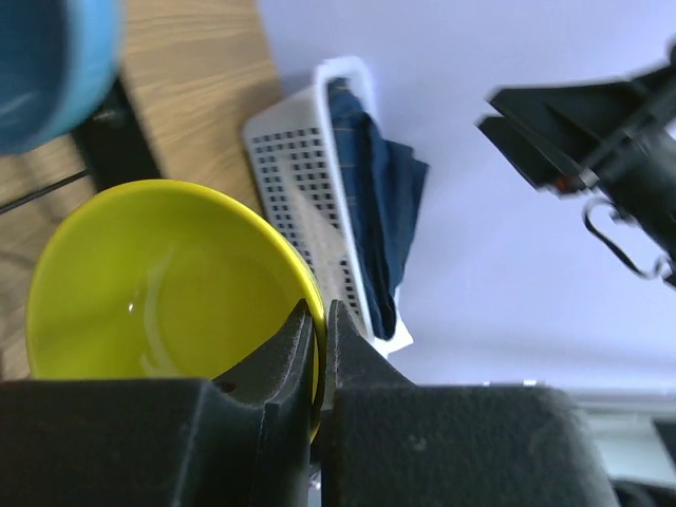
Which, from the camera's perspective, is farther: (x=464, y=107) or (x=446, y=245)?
(x=446, y=245)

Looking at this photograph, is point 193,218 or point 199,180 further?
point 199,180

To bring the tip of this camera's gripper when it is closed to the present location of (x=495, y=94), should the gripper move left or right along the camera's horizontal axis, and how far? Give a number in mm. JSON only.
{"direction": "right", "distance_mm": 115}

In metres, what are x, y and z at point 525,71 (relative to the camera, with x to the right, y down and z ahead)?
(0.236, -0.240, 0.525)

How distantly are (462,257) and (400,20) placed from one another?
350 mm

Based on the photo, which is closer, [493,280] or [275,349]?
[275,349]

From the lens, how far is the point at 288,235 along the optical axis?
45.3 centimetres

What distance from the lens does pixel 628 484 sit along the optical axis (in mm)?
414

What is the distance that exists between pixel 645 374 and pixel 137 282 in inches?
30.68

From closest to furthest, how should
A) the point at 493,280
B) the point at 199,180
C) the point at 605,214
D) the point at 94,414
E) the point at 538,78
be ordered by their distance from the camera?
the point at 94,414
the point at 199,180
the point at 538,78
the point at 605,214
the point at 493,280

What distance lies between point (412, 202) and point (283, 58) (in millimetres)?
279

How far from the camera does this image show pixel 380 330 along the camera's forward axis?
451 mm

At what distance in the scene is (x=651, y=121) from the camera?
10.52 inches

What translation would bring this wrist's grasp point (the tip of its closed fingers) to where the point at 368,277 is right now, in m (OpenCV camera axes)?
(0.036, 0.001, 0.299)

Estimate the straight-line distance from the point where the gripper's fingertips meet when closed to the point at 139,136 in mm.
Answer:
140

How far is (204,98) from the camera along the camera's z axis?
14.73 inches

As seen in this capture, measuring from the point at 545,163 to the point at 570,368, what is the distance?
0.479 meters

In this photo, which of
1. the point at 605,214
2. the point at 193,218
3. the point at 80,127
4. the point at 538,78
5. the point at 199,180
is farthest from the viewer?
the point at 605,214

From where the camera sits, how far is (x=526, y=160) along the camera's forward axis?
1.203ft

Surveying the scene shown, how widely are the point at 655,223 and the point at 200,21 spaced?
417mm

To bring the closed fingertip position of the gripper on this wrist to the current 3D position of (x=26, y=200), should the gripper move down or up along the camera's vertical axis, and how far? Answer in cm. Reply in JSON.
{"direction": "up", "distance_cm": 4.5}

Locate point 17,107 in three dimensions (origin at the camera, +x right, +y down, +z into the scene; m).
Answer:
(-0.110, -0.051, 0.139)

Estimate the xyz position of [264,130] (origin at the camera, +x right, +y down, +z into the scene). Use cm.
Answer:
(-7.5, -12.7, 40.8)

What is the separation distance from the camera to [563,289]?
2.086 feet

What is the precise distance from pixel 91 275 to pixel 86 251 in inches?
0.42

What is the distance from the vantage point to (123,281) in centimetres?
16.4

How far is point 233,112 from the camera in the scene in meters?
0.421
